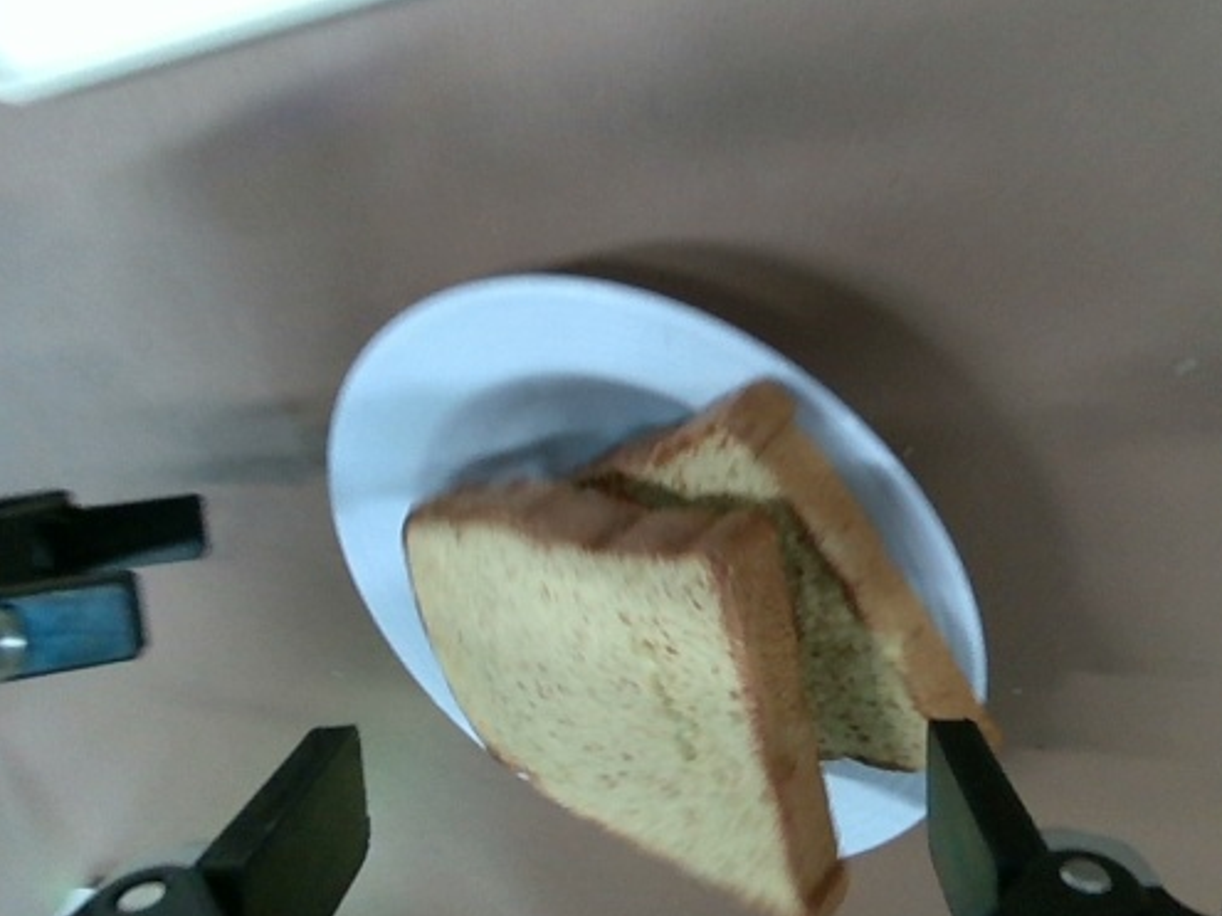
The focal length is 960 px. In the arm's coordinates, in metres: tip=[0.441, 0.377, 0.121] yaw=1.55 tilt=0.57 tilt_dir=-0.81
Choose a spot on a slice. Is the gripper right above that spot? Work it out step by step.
Slice: pixel (615, 645)
Where the gripper would land: (761, 552)
Offset right in the picture ≈ -0.036 m
Offset up in the picture ≈ -0.037 m
Picture right, in the arm's axes = (cos(yaw), sin(yaw)) = (cos(1.55), sin(1.55)) = (0.021, 1.000)
Picture up, in the arm's axes = (-sin(yaw), cos(yaw)) = (-1.000, 0.021)
Move = offset right · picture right + offset up · picture up = -0.036 · (0.021, 1.000) + (-0.037) · (-1.000, 0.021) = (0.036, -0.037) m
Target = tip + move = (0.441, 0.377) + (0.036, -0.037) = (0.477, 0.340) m
Length of the move = √(0.036² + (-0.037)²) = 0.052 m
Lined up (within 0.02 m)? 0.052 ≥ 0.02, so no
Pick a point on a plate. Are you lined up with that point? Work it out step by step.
Plate: pixel (504, 378)
Where the gripper would land: (761, 552)
Offset right in the picture ≈ -0.091 m
Offset up in the picture ≈ 0.005 m
Picture right, in the arm's axes = (cos(yaw), sin(yaw)) = (cos(1.55), sin(1.55)) = (0.021, 1.000)
Picture up, in the arm's axes = (-sin(yaw), cos(yaw)) = (-1.000, 0.021)
Move = offset right · picture right + offset up · picture up = -0.091 · (0.021, 1.000) + 0.005 · (-1.000, 0.021) = (-0.007, -0.091) m
Target = tip + move = (0.441, 0.377) + (-0.007, -0.091) = (0.434, 0.286) m
Length of the move = √((-0.007)² + (-0.091)²) = 0.091 m
Lined up (within 0.02 m)? 0.091 ≥ 0.02, so no
